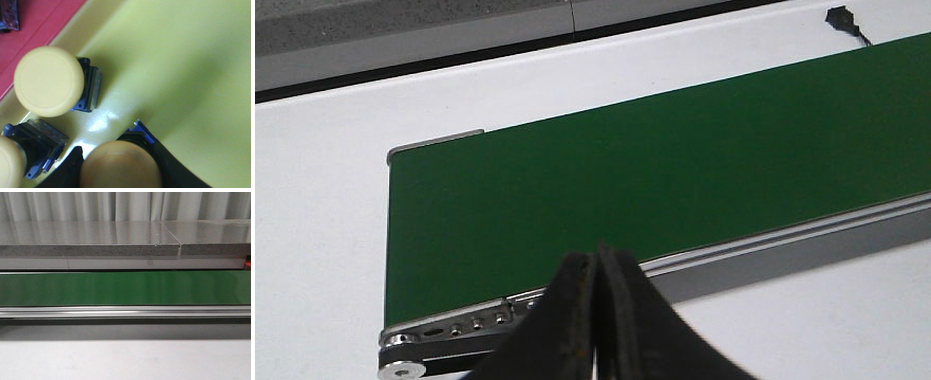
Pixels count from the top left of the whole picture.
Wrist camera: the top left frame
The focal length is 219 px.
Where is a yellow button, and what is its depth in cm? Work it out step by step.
Pixel: (120, 179)
Edges: (80, 177), (161, 177)
Size in pixels = 161 − 80 = 81 px
Actual size ≈ 3.3 cm
Distance from the camera = focal length × actual size / size in pixels = 219 × 3.3 / 81 = 8.9 cm
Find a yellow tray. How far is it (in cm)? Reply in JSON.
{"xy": [188, 66], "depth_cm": 18.1}
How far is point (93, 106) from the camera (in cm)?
17.5
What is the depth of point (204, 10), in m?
0.180
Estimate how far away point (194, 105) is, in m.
0.180
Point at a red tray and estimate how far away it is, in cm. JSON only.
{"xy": [27, 32], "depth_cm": 19.6}
